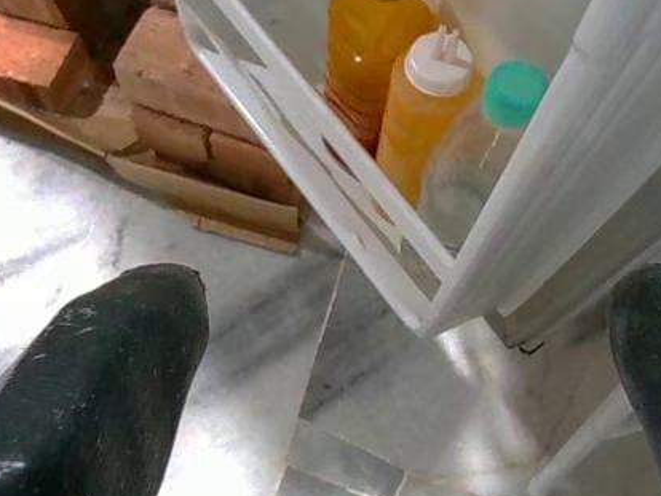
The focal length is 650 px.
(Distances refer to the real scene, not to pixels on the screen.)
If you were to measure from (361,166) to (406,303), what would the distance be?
0.339 ft

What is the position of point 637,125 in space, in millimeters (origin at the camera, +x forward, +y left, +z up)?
(232, -112, 45)

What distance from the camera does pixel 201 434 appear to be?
29.39 inches

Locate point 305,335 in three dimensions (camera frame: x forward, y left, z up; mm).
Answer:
(796, 30, -107)

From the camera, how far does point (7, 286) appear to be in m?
0.822

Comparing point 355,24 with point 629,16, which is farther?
point 355,24

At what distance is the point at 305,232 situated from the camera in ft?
2.787

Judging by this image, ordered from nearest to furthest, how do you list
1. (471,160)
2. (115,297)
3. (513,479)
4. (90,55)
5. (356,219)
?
(115,297) → (471,160) → (356,219) → (513,479) → (90,55)

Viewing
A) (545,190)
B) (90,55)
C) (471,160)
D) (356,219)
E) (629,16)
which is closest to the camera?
(629,16)

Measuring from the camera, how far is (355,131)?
45.4 centimetres

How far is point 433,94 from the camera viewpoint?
14.20 inches

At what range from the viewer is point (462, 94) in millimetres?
360

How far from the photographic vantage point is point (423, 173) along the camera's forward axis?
400 mm

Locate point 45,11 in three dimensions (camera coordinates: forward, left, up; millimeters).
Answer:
(861, 364, 302)

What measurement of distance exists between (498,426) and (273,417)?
0.264 metres

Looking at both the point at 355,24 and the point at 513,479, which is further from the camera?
the point at 513,479

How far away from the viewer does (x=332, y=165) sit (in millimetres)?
455

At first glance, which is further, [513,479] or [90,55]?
[90,55]

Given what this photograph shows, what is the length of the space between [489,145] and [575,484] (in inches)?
21.98

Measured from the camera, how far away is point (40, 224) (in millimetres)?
854

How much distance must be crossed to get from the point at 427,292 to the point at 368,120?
12.3 cm

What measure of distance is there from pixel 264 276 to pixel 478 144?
526 millimetres

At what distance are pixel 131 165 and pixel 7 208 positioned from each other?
0.183 m
